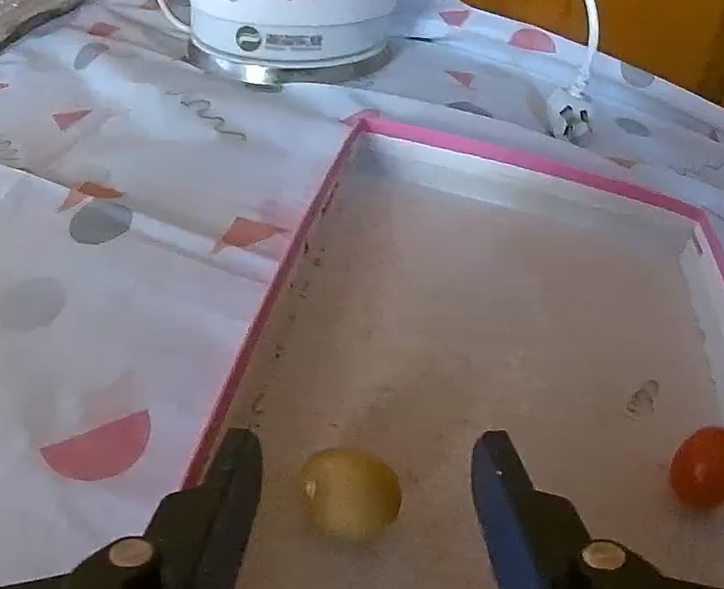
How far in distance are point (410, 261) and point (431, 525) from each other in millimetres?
115

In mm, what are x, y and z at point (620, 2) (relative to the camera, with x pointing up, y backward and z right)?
(244, -400, 217)

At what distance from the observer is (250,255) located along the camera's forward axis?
236 millimetres

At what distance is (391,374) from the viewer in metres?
0.197

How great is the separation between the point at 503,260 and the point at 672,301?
88mm

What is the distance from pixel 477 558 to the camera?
0.501 ft

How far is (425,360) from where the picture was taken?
204 mm

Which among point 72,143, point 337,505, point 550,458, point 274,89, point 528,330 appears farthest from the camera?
point 274,89

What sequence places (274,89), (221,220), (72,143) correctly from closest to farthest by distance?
(221,220), (72,143), (274,89)

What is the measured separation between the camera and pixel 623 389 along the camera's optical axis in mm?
205

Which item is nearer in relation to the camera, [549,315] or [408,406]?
[408,406]

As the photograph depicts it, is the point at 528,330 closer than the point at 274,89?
Yes

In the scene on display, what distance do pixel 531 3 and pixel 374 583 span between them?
0.456 m

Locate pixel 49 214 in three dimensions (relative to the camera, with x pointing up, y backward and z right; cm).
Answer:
(3.8, -24.0, -14.7)

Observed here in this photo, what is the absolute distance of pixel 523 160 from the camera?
0.271 meters

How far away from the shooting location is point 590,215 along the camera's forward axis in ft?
0.897

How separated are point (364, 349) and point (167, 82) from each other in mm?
231

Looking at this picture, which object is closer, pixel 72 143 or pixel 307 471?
pixel 307 471

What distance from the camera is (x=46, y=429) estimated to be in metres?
0.165

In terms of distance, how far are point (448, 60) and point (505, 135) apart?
0.481 ft

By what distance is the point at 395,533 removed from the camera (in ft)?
0.513

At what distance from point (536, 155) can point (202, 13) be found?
237 millimetres

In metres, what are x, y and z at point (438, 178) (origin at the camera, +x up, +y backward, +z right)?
(0.057, -0.279, 0.038)
